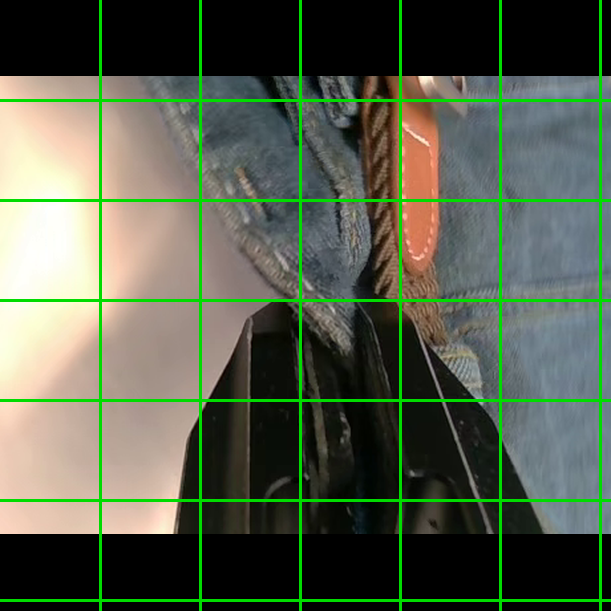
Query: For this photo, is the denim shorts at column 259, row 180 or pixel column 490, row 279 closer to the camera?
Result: denim shorts at column 259, row 180
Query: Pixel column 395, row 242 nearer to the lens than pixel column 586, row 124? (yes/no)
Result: yes
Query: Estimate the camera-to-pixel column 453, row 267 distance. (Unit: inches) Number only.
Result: 4.6
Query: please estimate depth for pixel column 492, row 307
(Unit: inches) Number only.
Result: 4.9
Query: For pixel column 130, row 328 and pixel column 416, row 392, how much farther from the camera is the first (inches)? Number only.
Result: 1.9
